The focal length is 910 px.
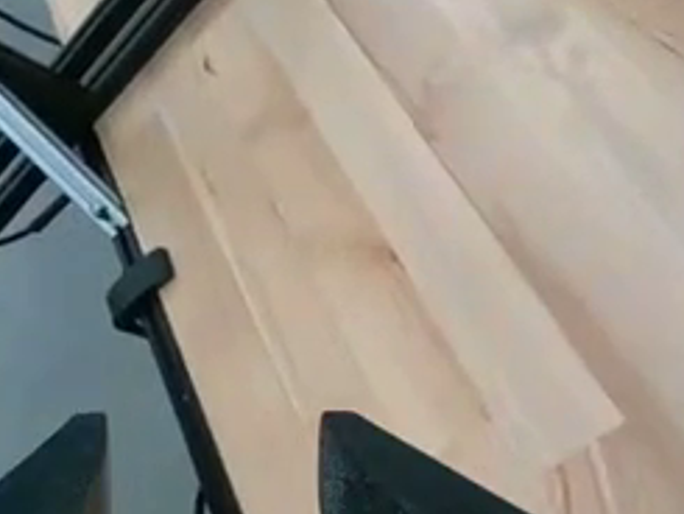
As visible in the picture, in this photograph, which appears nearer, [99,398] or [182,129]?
[182,129]

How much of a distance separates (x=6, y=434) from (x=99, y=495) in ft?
6.855

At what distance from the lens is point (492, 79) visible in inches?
19.29

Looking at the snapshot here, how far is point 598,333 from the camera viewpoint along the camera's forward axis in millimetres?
419

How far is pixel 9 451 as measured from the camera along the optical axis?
1.962 meters

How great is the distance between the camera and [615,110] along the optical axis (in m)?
0.448

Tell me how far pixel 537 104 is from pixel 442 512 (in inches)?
16.12

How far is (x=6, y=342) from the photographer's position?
209.9cm

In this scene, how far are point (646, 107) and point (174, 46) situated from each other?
34.8 centimetres

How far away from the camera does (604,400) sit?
40.9cm

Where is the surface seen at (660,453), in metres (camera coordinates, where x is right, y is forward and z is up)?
(0.122, 0.391, -0.079)

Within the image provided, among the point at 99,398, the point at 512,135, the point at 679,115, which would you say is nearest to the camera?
the point at 679,115

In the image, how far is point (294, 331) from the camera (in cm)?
51.7

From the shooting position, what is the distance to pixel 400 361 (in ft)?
1.542

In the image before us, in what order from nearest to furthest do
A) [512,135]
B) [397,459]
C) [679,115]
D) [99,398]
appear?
[397,459] < [679,115] < [512,135] < [99,398]

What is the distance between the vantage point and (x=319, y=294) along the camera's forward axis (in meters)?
0.514

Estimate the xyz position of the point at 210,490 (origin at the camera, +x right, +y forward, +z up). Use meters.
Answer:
(-0.076, 0.515, -0.135)

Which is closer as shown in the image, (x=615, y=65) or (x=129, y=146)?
(x=615, y=65)

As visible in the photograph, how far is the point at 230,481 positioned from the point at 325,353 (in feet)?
0.304

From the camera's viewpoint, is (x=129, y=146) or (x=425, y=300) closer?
(x=425, y=300)

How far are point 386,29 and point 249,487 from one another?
0.272 meters

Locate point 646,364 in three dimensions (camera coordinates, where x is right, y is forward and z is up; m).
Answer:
(0.120, 0.404, -0.045)

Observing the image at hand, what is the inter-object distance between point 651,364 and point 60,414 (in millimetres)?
1683
